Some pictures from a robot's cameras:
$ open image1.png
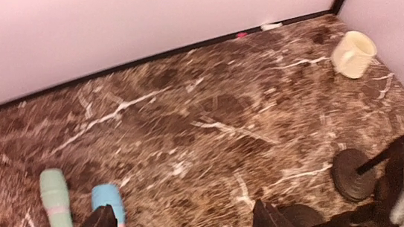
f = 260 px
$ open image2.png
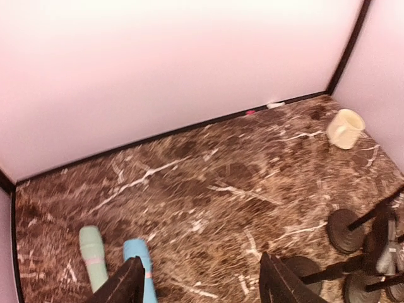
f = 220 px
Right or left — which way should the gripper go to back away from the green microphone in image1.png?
right
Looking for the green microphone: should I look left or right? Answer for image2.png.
left
